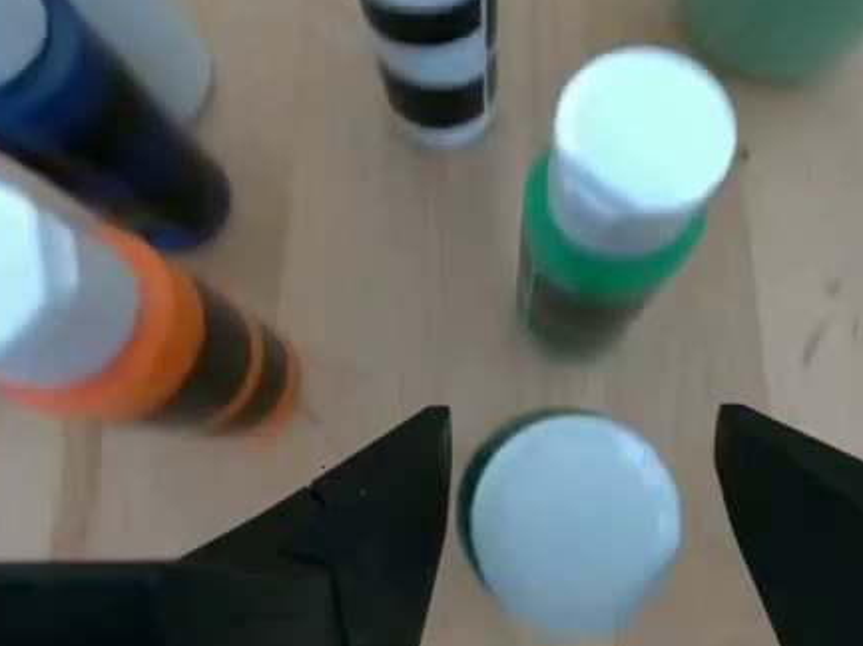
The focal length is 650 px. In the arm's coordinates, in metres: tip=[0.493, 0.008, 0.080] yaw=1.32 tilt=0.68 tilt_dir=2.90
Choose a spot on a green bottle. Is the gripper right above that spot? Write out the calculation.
Green bottle: pixel (606, 196)
Where the gripper would land: (581, 433)
Offset right in the picture ≈ 0.002 m
Offset up in the picture ≈ 0.028 m
Picture right, in the arm's axes = (cos(yaw), sin(yaw)) = (cos(1.32), sin(1.32)) = (0.248, 0.969)
Picture up, in the arm's axes = (-sin(yaw), cos(yaw)) = (-0.969, 0.248)
Move = offset right × picture right + offset up × picture up = 0.002 × (0.248, 0.969) + 0.028 × (-0.969, 0.248) = (-0.027, 0.009) m
Target = tip + move = (0.493, 0.008) + (-0.027, 0.009) = (0.466, 0.017) m
Length of the move = √((-0.027)² + 0.009²) = 0.028 m
Lined up (within 0.02 m)? 0.028 ≥ 0.02, so no
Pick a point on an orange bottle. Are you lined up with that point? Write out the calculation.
Orange bottle: pixel (98, 318)
Where the gripper would land: (581, 433)
Offset right in the picture ≈ -0.074 m
Offset up in the picture ≈ 0.014 m
Picture right, in the arm's axes = (cos(yaw), sin(yaw)) = (cos(1.32), sin(1.32)) = (0.248, 0.969)
Picture up, in the arm's axes = (-sin(yaw), cos(yaw)) = (-0.969, 0.248)
Move = offset right × picture right + offset up × picture up = -0.074 × (0.248, 0.969) + 0.014 × (-0.969, 0.248) = (-0.032, -0.068) m
Target = tip + move = (0.493, 0.008) + (-0.032, -0.068) = (0.461, -0.060) m
Length of the move = √((-0.032)² + (-0.068)²) = 0.075 m
Lined up (within 0.02 m)? 0.075 ≥ 0.02, so no
